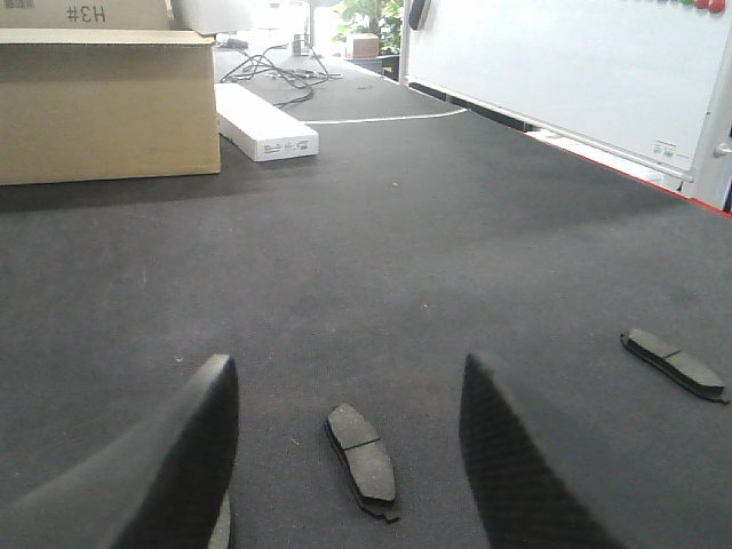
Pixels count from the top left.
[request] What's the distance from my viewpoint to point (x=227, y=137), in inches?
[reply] Point (x=227, y=137) sits about 49.1 inches away.
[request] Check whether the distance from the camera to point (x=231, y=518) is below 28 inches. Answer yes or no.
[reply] yes
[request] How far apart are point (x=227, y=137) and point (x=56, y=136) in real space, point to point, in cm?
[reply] Just about 38.6 centimeters.
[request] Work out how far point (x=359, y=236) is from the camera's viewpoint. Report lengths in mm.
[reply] About 817 millimeters.
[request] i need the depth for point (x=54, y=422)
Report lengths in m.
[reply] Close to 0.469 meters.
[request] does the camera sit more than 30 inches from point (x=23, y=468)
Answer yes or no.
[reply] no
